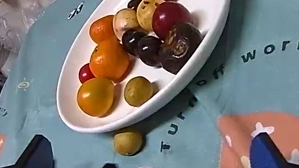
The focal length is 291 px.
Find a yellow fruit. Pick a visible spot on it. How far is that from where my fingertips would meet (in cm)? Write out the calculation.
Where the fingertips would meet: pixel (155, 140), depth ≈ 12.9 cm
Yellow fruit: pixel (128, 141), depth ≈ 24.5 cm
Forward = object depth − fingertip depth = 24.5 − 12.9 = 11.6 cm
Right of the fingertips ≈ -2.3 cm
Down from the fingertips ≈ 3.3 cm
Straight-line distance = √(forward² + right² + down²) = √(11.6² + (-2.3)² + 3.3²) = 12.3 cm
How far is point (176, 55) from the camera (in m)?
0.233
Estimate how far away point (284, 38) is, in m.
0.205
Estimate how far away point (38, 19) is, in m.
0.786
